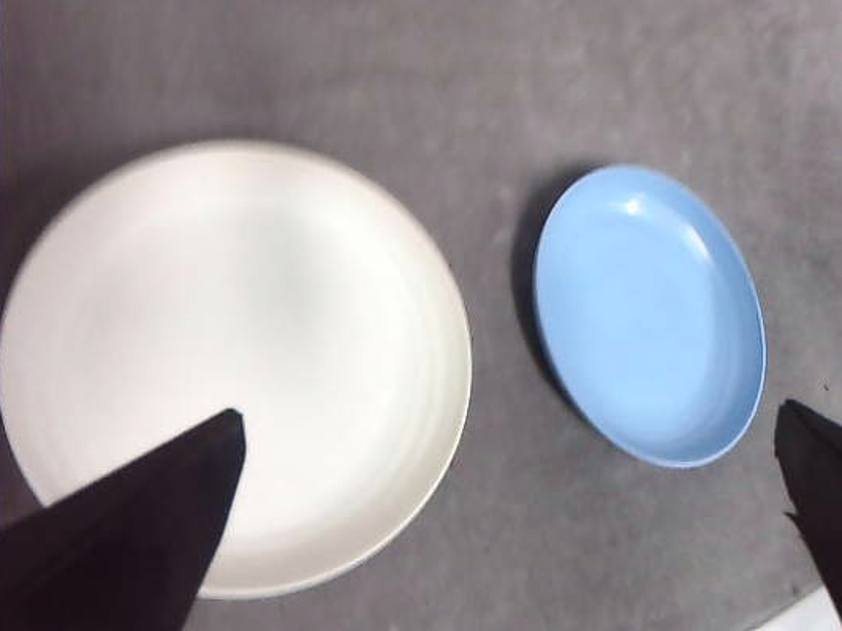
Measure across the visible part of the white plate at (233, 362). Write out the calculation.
Actual size ≈ 20.5 cm
Opposite edges: (37, 242), (440, 479)
Size in the image = √((440 − 37)² + (479 − 242)²) = 468 px
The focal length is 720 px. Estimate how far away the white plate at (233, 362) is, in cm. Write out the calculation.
Distance = focal length × actual size ÷ size in the image = 720 × 20.5 ÷ 468 = 31.5 cm
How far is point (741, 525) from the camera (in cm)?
49.1
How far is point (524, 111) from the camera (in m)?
0.495
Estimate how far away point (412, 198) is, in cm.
42.3
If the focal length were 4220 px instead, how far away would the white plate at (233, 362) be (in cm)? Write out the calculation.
Distance = focal length × actual size ÷ size in the image = 4220 × 20.5 ÷ 468 = 184.9 cm
